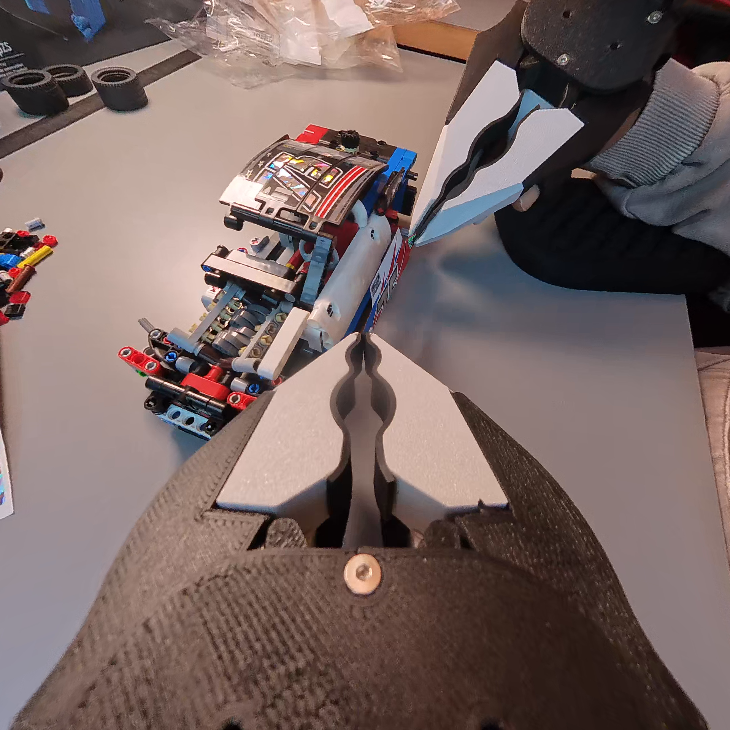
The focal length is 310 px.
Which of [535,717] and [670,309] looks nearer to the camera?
[535,717]

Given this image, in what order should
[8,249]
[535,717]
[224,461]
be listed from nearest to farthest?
1. [535,717]
2. [224,461]
3. [8,249]

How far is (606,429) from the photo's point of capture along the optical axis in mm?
183

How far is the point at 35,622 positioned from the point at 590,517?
25.4 centimetres

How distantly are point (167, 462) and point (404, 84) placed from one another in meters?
0.513

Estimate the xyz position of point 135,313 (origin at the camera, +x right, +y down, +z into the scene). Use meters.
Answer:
(-0.151, -0.034, 0.201)

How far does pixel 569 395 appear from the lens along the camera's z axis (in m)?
0.193

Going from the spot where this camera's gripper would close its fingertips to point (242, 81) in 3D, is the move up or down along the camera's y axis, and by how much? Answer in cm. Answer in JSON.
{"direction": "up", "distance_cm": 33.3}

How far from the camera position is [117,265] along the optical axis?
0.724ft

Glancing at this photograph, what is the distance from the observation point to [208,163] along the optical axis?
289mm

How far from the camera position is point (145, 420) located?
0.168m

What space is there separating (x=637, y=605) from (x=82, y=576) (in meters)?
0.248

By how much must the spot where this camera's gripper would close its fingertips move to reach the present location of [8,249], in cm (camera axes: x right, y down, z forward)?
(-24.8, -6.6, 6.0)

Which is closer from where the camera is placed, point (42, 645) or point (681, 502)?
point (42, 645)

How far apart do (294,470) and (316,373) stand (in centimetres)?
4.0

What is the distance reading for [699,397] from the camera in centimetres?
19.8

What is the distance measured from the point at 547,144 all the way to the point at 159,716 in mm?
240

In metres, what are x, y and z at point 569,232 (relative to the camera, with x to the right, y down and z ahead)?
(0.161, -0.105, 0.241)

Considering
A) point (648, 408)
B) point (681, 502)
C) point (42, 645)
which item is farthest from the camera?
point (648, 408)

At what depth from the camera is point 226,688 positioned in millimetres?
39

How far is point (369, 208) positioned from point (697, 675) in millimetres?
273

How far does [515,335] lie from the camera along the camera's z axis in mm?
214

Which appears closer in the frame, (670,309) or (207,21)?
(670,309)

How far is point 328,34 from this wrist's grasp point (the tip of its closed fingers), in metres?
0.452

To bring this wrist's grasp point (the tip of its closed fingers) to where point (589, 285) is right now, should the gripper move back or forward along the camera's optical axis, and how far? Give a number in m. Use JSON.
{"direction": "forward", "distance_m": 0.081}

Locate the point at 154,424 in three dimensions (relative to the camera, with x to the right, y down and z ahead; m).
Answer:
(-0.115, 0.032, 0.167)

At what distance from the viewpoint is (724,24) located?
1.753 ft
